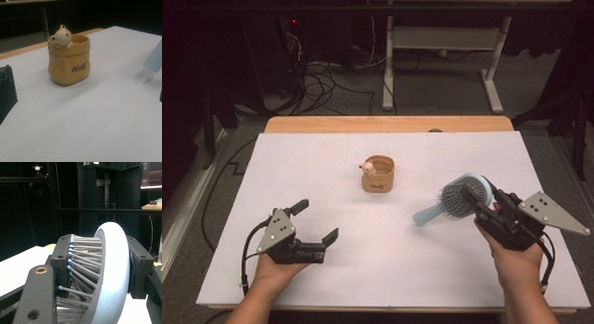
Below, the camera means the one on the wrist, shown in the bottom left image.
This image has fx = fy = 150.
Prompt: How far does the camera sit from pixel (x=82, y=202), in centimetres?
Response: About 163.9 cm

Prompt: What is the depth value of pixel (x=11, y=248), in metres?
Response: About 1.355 m

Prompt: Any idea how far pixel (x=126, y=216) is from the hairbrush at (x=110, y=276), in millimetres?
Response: About 1849 mm

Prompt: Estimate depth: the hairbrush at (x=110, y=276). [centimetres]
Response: About 7.3 cm

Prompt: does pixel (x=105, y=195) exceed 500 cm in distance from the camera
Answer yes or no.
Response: No

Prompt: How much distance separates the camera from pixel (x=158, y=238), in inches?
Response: About 65.6 in

